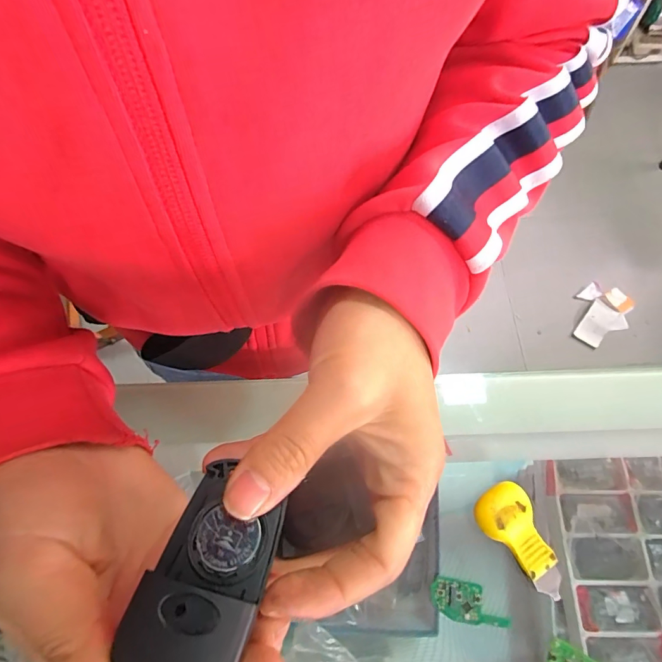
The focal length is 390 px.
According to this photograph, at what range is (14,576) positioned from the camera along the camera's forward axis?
0.115 meters

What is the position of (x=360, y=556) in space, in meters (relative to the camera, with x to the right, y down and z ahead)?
(0.010, 0.076, 0.129)

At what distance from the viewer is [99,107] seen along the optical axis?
4.74 inches

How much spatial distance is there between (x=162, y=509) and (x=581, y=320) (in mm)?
1417

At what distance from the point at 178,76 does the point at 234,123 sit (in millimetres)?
18

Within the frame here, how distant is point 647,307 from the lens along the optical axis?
1401 mm

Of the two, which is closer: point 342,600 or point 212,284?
point 342,600

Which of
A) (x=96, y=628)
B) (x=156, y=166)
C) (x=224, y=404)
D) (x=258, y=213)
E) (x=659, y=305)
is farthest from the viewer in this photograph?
(x=659, y=305)

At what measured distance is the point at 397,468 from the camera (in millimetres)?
132

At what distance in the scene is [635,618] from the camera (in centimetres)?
37.2

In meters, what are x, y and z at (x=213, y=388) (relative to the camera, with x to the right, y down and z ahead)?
(-0.088, 0.044, 0.303)

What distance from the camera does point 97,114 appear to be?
12.2cm

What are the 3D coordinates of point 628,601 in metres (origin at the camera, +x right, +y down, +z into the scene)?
(0.309, 0.281, 0.380)

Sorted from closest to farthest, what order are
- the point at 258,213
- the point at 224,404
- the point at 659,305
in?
1. the point at 258,213
2. the point at 224,404
3. the point at 659,305

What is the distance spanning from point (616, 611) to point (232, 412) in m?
0.441

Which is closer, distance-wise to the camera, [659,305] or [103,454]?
[103,454]

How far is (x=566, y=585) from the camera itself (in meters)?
0.391

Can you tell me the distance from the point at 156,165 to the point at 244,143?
3.0 cm

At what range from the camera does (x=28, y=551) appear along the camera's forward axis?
0.390 feet

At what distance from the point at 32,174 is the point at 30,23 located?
0.049m

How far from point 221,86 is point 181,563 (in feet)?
0.472

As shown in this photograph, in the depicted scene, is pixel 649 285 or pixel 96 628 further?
pixel 649 285

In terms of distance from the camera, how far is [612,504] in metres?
0.415
